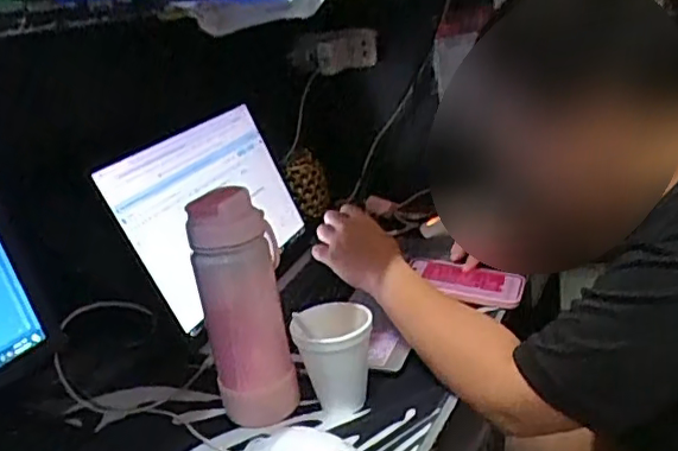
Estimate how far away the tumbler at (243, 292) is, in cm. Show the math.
Edge pixels: (222, 187), (266, 427)
Physical size: about 22.8 cm
Apparent size = sqrt((266 - 222)^2 + (427 - 187)^2) = 244 px
Focal length: about 670 px
Depth = focal length * physical size / apparent size = 670 * 22.8 / 244 = 62.6 cm
